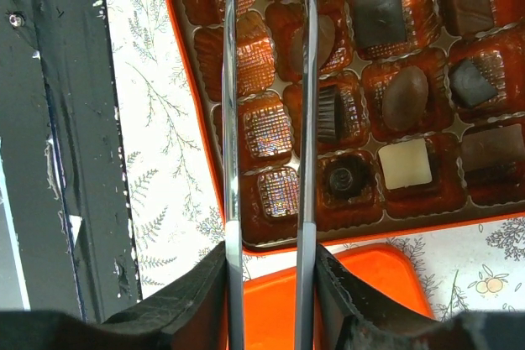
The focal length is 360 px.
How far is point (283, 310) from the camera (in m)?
0.274
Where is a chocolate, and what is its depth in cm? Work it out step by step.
Location: (404, 101)
Opposite edges: (404, 68), (404, 130)
Size in pixels = 130 - 68 = 62 px
Physical size ~ 3.5 cm
Depth = focal length * physical size / size in pixels = 360 * 3.5 / 62 = 20.3 cm
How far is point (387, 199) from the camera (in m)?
0.222
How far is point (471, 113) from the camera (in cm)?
20.0
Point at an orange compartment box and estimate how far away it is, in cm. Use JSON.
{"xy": [517, 45], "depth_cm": 18.1}
